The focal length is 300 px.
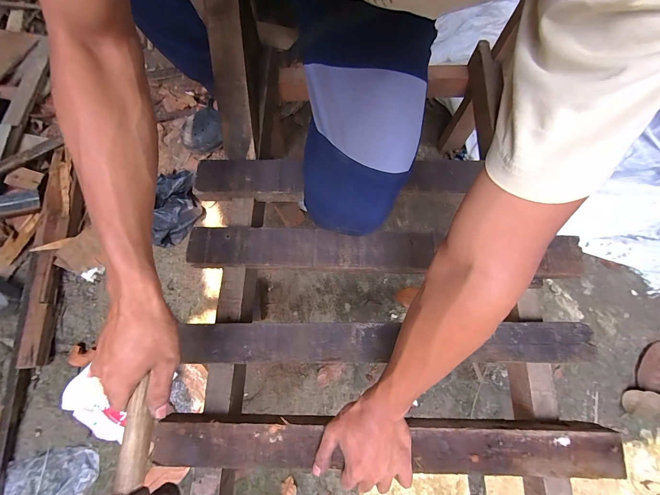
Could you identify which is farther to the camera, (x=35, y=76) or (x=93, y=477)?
(x=35, y=76)

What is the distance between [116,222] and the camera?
0.28 m

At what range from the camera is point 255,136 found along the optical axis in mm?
535

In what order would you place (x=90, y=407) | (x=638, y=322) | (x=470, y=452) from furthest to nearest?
1. (x=638, y=322)
2. (x=90, y=407)
3. (x=470, y=452)

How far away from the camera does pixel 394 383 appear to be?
1.094 feet

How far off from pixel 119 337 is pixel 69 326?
0.70 meters

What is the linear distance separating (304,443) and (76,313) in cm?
74.6

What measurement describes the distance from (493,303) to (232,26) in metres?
0.55

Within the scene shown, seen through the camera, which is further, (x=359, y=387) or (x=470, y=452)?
(x=359, y=387)

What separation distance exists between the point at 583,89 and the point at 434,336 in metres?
0.21

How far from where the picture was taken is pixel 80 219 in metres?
0.85

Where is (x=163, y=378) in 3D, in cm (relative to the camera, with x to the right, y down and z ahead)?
(-16.8, 13.2, 30.0)

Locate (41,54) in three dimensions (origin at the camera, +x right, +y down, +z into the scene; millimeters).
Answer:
(-967, -646, 993)

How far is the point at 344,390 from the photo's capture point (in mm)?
722

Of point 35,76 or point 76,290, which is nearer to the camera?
point 76,290

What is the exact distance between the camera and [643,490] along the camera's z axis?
66.4cm

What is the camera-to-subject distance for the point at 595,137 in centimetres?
17.3

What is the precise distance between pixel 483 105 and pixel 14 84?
137.4cm

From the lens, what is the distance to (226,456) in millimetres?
407

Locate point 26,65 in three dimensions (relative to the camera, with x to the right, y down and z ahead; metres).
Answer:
(-0.986, -0.592, 0.965)

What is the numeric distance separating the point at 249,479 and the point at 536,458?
587 millimetres

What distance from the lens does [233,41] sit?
1.601ft

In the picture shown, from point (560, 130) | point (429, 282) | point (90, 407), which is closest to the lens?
point (560, 130)
